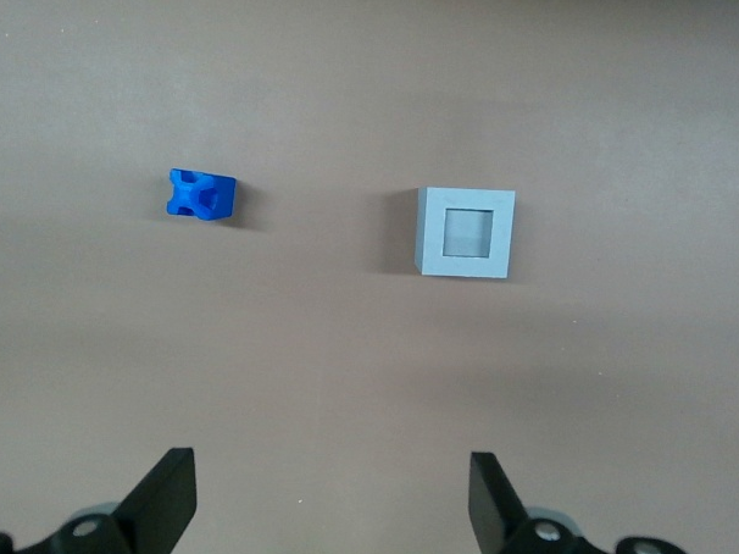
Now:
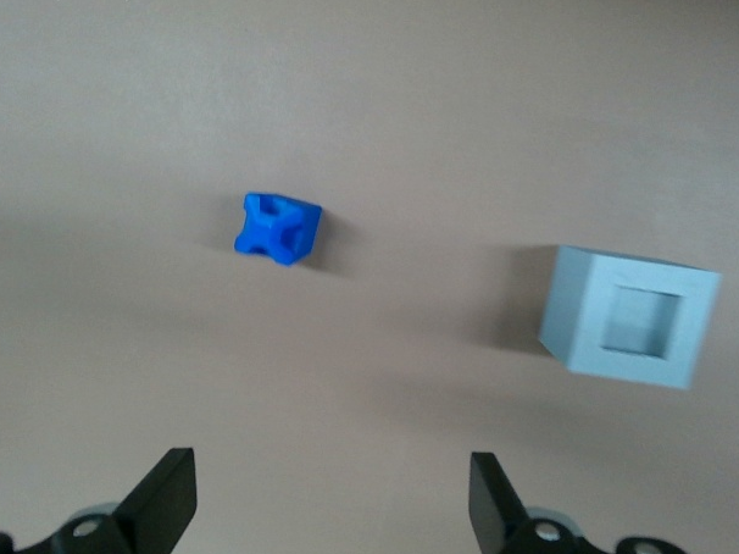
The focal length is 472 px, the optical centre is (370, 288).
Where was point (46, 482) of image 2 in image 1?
[41, 428]
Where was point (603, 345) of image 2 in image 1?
[445, 254]
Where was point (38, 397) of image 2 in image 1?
[26, 357]
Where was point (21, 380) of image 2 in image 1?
[10, 345]
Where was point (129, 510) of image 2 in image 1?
on the gripper
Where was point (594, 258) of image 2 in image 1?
[427, 189]
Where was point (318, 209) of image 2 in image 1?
[233, 180]
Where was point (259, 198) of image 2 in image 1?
[180, 171]
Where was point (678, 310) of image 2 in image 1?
[493, 221]
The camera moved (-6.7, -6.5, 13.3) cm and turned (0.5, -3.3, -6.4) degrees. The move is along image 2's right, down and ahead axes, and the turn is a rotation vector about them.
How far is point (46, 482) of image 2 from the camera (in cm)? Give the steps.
Same point in image 1: (41, 428)
Lens distortion: small
With the camera's turn undone = (41, 428) rotated by (-0.5, 3.3, 6.4) degrees = (66, 392)
Disparity in y = 392 − 482 = -90 px
Pixels from centre = 392 − 288 = 104 px
Depth = (focal length × move down − pixels from centre × move ahead) ÷ disparity = (472 × (-6.5) − 104 × 13.3) ÷ (-90) = (-3068 − 1383.2) ÷ (-90) = -4451.2 ÷ (-90) = 49.5 cm
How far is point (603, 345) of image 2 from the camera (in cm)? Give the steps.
Same point in image 1: (445, 254)
Lens distortion: small
With the camera's turn undone = (445, 254) rotated by (-0.5, 3.3, 6.4) degrees = (476, 268)
Disparity in x = 476 − 603 = -127 px
Pixels from centre = 476 − 370 = 106 px
Depth = (focal length × move right − pixels from centre × move ahead) ÷ disparity = (472 × (-6.7) − 106 × 13.3) ÷ (-127) = (-3162.4 − 1409.8) ÷ (-127) = -4572.2 ÷ (-127) = 36.0 cm
